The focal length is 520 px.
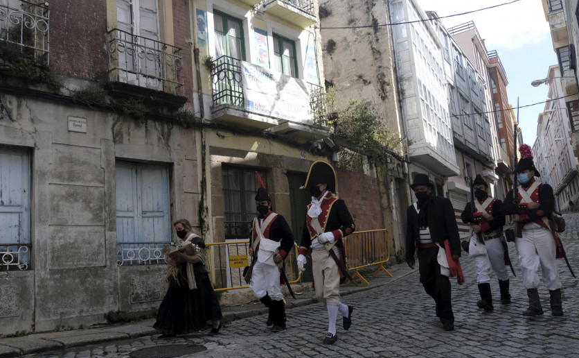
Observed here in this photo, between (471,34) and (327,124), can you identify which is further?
(471,34)

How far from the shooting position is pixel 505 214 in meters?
6.74

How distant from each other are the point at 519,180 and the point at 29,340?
264 inches

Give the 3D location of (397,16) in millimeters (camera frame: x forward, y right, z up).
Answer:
(20528, 4269, 6409)

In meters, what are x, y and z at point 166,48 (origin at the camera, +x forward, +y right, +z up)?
(10.59, -2.50, 2.64)

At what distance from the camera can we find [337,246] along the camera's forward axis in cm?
609

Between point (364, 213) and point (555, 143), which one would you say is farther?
point (555, 143)

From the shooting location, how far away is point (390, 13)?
20.6m

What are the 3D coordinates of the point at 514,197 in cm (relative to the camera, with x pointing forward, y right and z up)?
(674, 294, -24)

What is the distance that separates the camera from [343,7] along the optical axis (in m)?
21.1

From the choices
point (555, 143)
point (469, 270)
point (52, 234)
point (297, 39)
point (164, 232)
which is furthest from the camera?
point (555, 143)

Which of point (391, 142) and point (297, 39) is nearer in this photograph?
point (297, 39)

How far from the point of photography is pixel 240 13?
12600 millimetres

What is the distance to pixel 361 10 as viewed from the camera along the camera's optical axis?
68.2 ft

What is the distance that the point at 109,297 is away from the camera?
8587mm

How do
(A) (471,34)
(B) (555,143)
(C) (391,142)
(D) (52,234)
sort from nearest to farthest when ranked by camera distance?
1. (D) (52,234)
2. (C) (391,142)
3. (A) (471,34)
4. (B) (555,143)

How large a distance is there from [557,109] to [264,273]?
5293 cm

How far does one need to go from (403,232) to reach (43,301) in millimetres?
13674

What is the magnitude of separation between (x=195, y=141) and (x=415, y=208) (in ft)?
18.5

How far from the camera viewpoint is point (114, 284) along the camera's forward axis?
870 centimetres

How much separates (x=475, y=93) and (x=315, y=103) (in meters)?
25.2

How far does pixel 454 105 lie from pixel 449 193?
17.2ft

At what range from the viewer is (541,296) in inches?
302
